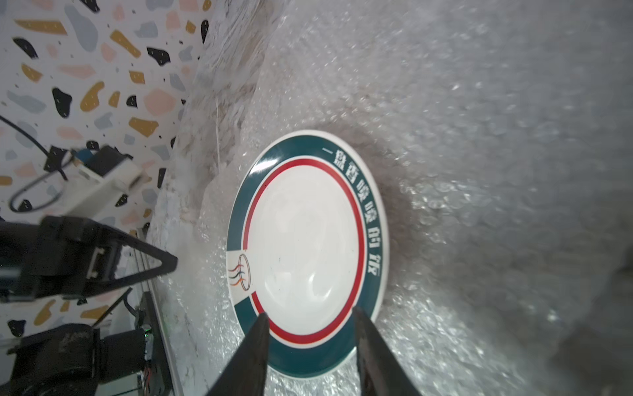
<question>Which direction, left or right, aligns the end effector with the bubble wrap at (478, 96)? Tell me briefly.</question>
<answer>Right for the bubble wrap.</answer>
<question>How far is the bubble wrap from the tool's pointing line, up or down, in the wrist camera image (centimetres)? Answer in a sentence.</question>
<answer>Moving 7.9 cm up aligns it.</answer>
<question>what's the side-to-side gap from the fingers to the dinner plate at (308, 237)
[centimetres] Answer in a sentence.</question>
<answer>My estimate is 0.4 cm to the left.</answer>
